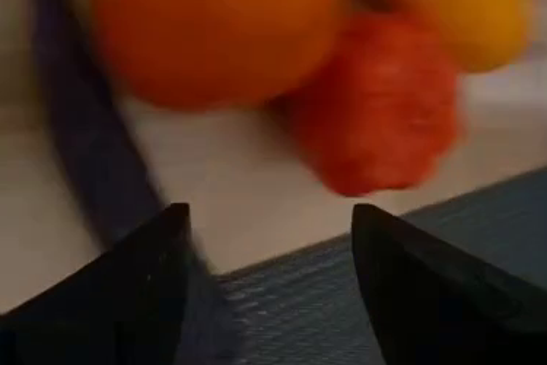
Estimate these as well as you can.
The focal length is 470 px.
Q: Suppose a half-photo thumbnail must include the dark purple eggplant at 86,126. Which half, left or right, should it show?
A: Left
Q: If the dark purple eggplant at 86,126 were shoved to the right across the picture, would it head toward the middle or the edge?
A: The middle
